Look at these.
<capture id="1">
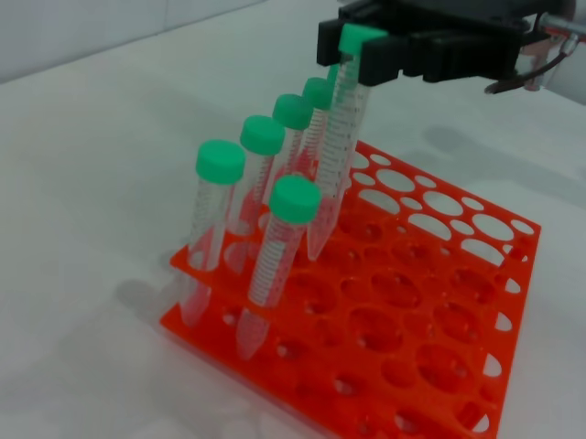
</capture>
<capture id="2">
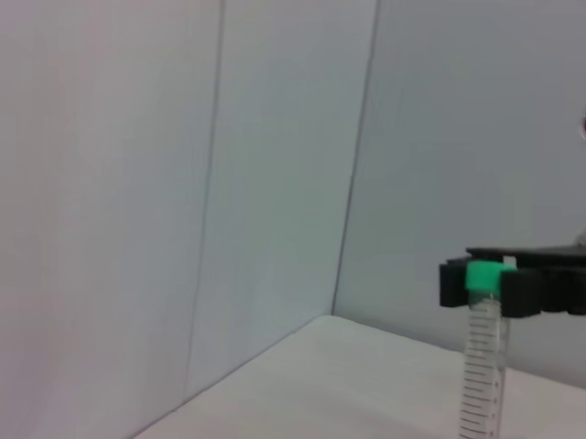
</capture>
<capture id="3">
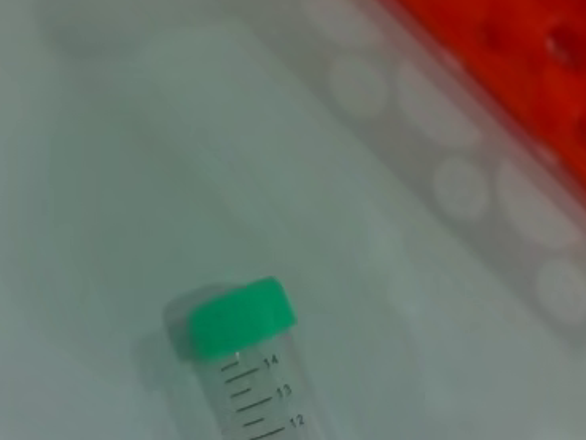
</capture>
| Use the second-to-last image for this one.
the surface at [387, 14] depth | 0.845 m |
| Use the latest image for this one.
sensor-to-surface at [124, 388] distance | 0.191 m |
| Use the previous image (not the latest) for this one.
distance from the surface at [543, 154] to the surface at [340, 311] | 0.387 m |
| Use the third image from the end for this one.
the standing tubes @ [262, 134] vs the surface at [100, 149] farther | the surface at [100, 149] |
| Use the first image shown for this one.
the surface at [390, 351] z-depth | 0.271 m |
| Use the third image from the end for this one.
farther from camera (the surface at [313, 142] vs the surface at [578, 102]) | the surface at [578, 102] |
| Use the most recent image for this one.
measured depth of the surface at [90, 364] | 0.189 m |
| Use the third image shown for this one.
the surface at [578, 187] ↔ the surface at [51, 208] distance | 0.142 m |
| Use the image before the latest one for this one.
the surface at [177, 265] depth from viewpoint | 0.517 m |
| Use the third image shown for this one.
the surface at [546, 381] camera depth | 0.240 m |
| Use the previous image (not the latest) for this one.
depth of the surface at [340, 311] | 0.920 m |
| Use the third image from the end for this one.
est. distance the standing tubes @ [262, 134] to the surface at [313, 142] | 0.081 m |
